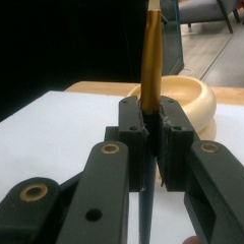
Which is the far one, the spot at x=172, y=86 or the spot at x=79, y=39?
the spot at x=79, y=39
Which object, the spot at x=51, y=108 or the spot at x=64, y=133, has more distance to the camera?
the spot at x=51, y=108
Between the spot at x=64, y=133 and the spot at x=207, y=42, how far is it? In centimeters, please. No need to be exact.
approx. 288 cm
Which is more close to camera, the spot at x=240, y=174 or the spot at x=207, y=42?
the spot at x=240, y=174
